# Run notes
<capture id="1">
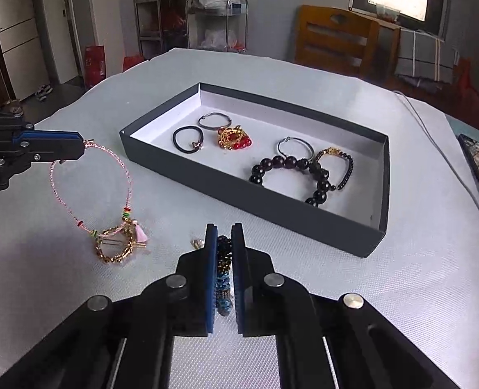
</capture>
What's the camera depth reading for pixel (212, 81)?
18.5 inches, roughly.
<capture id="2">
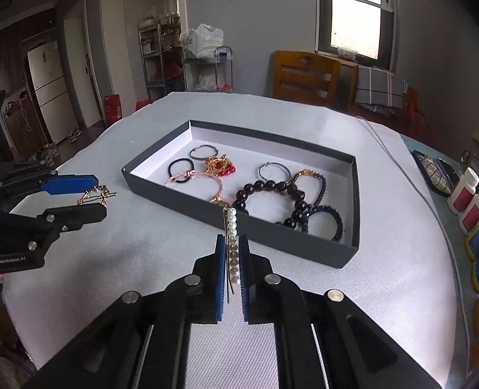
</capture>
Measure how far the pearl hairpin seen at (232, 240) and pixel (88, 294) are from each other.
approx 7.0 inches
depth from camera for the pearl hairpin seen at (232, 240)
Looks like 4.8 inches.
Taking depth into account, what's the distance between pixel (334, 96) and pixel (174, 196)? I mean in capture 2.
approx 45.6 inches
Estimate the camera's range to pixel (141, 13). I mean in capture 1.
It's roughly 76.8 inches from the lens.
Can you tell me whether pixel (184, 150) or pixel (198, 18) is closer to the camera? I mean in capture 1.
Pixel (184, 150) is the nearer one.
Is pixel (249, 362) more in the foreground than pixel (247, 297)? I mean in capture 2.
No.
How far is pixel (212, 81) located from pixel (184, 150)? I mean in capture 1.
roughly 9.3 inches
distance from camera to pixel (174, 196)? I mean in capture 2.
That's 8.5 inches.
